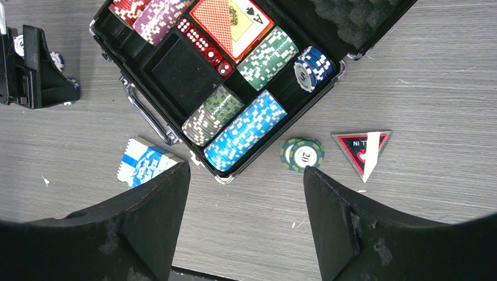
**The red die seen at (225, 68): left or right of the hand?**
Left

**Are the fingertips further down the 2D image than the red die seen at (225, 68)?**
Yes

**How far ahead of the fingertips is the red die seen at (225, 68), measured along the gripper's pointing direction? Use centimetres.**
Approximately 19.2 cm

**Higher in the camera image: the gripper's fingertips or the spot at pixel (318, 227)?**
The gripper's fingertips

